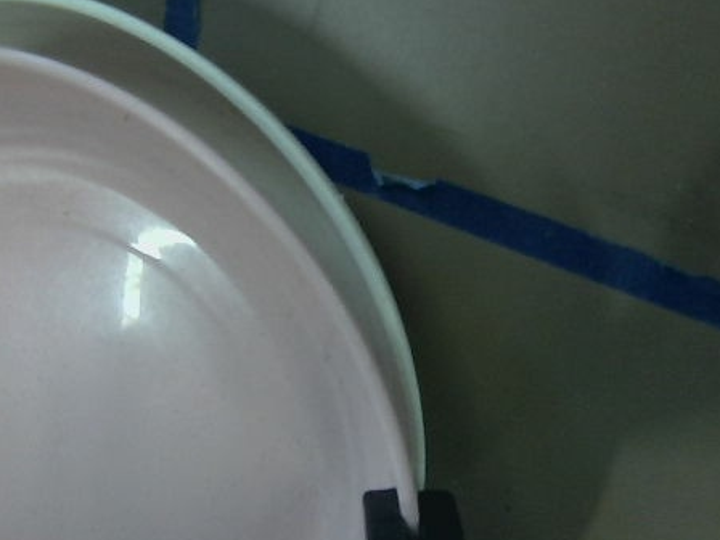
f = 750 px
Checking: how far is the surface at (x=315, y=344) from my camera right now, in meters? 0.164
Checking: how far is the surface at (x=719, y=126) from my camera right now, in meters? 0.144
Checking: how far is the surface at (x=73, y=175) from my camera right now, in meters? 0.175
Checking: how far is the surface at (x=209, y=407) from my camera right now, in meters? 0.182
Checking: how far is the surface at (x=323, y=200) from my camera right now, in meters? 0.150
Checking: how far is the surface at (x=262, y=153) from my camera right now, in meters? 0.156
